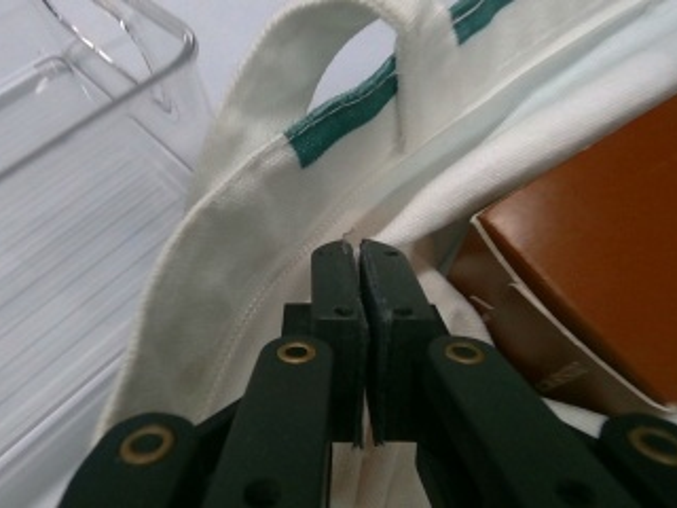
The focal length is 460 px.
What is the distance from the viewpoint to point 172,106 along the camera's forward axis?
19.4cm

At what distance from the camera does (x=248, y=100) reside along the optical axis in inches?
3.80

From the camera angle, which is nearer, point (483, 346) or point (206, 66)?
point (483, 346)

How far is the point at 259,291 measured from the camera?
102 mm

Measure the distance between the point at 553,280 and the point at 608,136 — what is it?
4.2 cm

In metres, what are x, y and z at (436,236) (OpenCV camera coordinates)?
(0.021, -0.004, 0.103)

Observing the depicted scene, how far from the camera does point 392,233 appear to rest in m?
0.104

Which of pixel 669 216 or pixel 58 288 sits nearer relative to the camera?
pixel 669 216

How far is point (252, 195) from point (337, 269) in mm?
22

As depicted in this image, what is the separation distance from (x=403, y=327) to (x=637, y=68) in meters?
0.092

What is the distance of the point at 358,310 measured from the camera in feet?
0.259

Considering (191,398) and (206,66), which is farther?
(206,66)

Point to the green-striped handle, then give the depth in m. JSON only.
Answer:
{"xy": [339, 132], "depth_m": 0.109}

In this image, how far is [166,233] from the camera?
163 millimetres

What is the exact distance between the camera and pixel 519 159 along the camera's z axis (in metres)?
0.099

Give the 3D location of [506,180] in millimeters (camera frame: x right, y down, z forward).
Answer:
(35, -15, 99)

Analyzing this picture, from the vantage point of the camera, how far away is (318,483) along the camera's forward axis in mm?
48

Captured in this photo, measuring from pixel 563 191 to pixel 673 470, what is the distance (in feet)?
0.211
